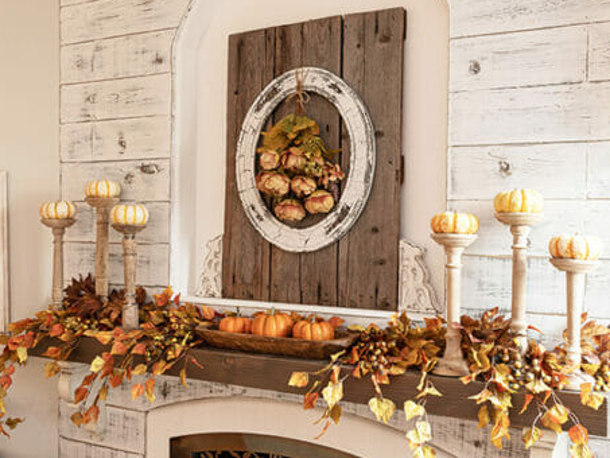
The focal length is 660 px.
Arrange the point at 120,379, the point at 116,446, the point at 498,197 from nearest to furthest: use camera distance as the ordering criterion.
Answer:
1. the point at 498,197
2. the point at 120,379
3. the point at 116,446

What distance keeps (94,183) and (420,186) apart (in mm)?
1112

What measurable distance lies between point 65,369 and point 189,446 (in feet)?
1.67

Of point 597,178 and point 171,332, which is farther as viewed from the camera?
point 171,332

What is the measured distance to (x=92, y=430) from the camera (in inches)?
97.7

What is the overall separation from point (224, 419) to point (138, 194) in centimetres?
85

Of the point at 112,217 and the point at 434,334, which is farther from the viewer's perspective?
the point at 112,217

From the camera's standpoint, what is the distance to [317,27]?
6.86 ft

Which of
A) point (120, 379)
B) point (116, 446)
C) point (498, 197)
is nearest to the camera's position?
point (498, 197)

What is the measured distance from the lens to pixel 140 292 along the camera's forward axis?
7.82ft

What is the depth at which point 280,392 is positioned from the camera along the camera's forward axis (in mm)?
2019

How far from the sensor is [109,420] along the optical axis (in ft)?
8.18

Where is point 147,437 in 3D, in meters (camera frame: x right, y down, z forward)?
(-0.56, 0.74, 2.40)

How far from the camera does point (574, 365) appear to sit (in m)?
1.48

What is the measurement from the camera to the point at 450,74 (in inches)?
72.4

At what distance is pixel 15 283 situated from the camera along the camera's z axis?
2.64 metres

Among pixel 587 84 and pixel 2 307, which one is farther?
pixel 2 307

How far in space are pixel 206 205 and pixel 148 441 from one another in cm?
86

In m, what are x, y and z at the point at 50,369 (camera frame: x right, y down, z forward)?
(-0.86, 0.48, 2.29)

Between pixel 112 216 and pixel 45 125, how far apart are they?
738 mm

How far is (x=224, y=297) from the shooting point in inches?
89.7

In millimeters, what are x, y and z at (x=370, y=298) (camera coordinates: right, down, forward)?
(199, 208, 1989)

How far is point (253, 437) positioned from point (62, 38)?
66.7 inches
